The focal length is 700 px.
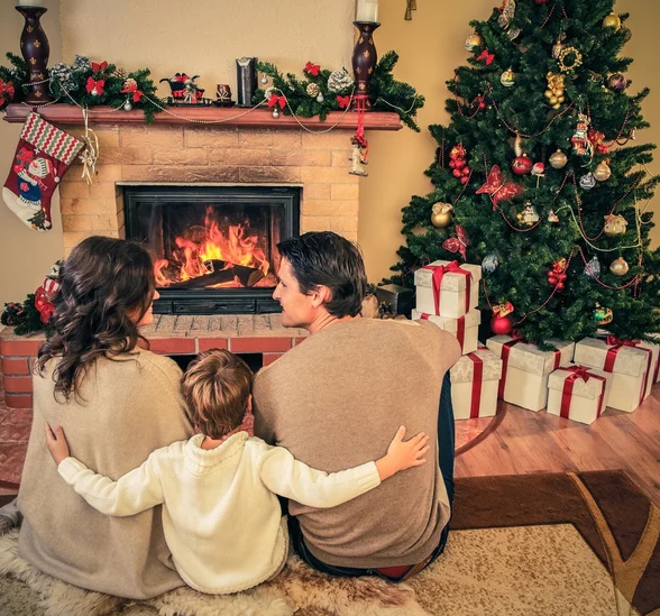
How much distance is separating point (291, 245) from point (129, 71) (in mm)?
1729

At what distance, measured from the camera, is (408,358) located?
1.68 m

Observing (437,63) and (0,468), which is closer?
(0,468)

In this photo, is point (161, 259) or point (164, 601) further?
point (161, 259)

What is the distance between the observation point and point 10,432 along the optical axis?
113 inches

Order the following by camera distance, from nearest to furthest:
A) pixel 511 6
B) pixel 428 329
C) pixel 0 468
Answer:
pixel 428 329, pixel 0 468, pixel 511 6

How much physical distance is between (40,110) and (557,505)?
2.54 meters

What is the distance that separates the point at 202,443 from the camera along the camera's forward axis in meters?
1.65

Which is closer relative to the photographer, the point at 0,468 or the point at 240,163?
the point at 0,468

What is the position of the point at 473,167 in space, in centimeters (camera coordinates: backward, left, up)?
(-331, -68, 67)

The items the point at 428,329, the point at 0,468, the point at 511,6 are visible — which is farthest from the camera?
the point at 511,6

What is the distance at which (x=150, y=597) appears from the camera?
180cm

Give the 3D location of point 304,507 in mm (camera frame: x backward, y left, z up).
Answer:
(-1759, 64, -503)

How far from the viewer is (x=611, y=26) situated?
2.97m

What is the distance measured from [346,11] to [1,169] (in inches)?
76.5

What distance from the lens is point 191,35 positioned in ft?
10.1

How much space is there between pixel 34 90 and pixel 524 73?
2091 mm

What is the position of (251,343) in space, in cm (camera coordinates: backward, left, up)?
(-319, 36, -16)

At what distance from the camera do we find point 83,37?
2999 millimetres

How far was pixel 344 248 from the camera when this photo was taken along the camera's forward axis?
177 cm

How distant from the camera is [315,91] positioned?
3.02m

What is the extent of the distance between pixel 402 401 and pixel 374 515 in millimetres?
300

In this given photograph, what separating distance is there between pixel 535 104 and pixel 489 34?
0.40 m
